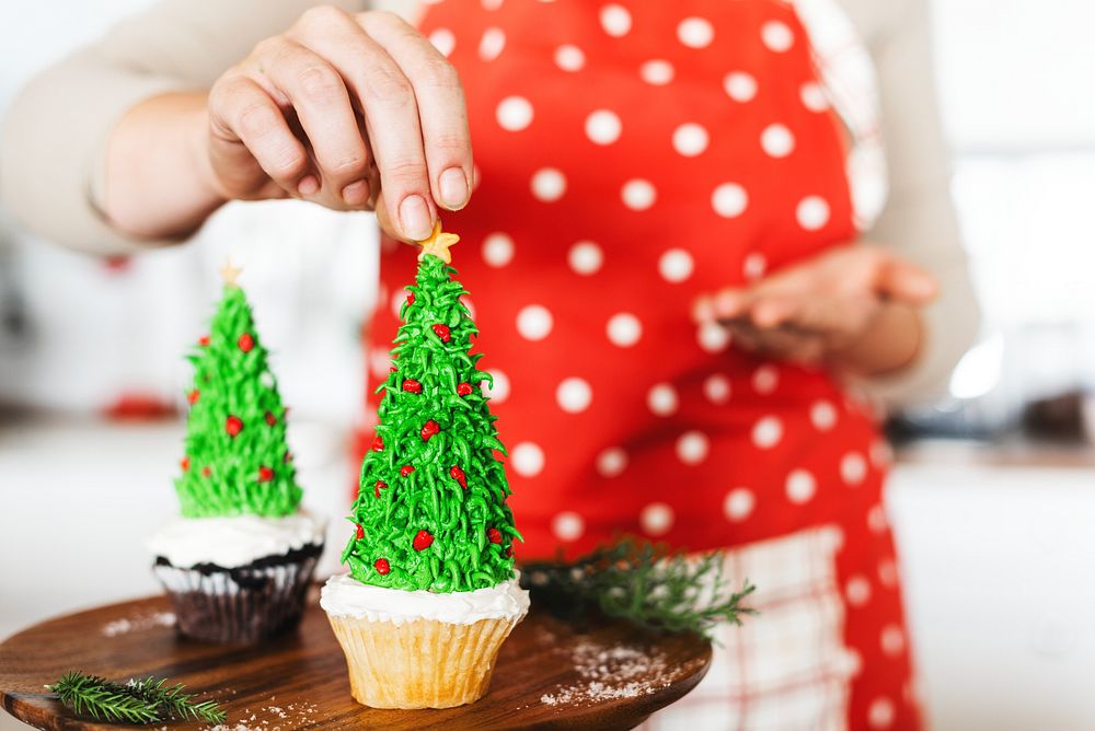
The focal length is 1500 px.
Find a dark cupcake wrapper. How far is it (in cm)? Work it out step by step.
Location: (239, 596)
Opposite edges: (173, 603), (309, 583)
Size in pixels = √((309 − 173)² + (603 − 583)²) = 137 px
True size ≈ 5.4 cm
Depth = focal length × true size / size in pixels = 1500 × 5.4 / 137 = 59.1 cm
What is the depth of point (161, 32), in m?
0.713
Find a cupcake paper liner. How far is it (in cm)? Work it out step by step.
Location: (419, 661)
Opposite edges: (347, 661), (496, 657)
Size in pixels = √((496 − 347)² + (661 − 657)²) = 149 px
True size ≈ 5.2 cm
Depth = focal length × true size / size in pixels = 1500 × 5.2 / 149 = 52.3 cm
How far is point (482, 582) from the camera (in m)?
0.548
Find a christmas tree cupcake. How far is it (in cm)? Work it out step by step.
Location: (428, 519)
Opposite edges: (418, 706), (438, 227)
Size in pixels = √((438 − 418)² + (706 − 227)²) = 479 px
True size ≈ 17.4 cm
Depth = focal length × true size / size in pixels = 1500 × 17.4 / 479 = 54.5 cm
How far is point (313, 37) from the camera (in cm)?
51.9
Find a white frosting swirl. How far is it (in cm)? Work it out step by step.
Location: (423, 602)
Opposite edges: (320, 600), (528, 604)
Size in pixels = √((528 − 320)² + (604 − 600)²) = 208 px
True size ≈ 7.5 cm
Depth = focal length × true size / size in pixels = 1500 × 7.5 / 208 = 54.1 cm
